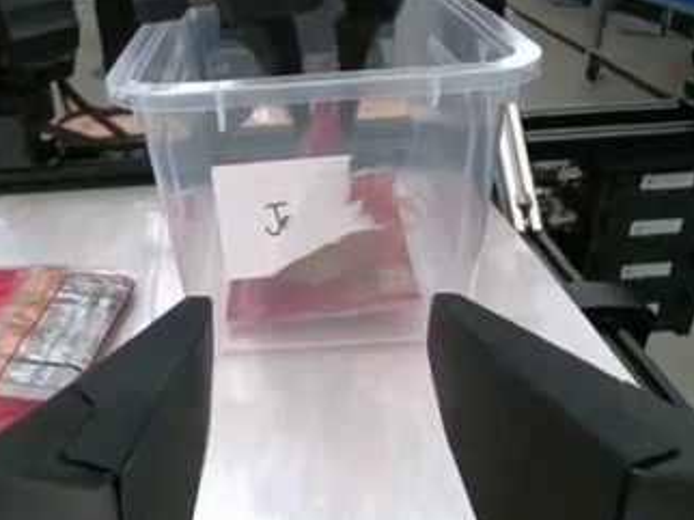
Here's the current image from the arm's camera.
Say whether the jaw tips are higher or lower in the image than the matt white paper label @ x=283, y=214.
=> Lower
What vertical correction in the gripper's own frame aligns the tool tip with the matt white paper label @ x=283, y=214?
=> Down: 5.1cm
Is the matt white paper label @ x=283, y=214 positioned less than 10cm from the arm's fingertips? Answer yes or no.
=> No
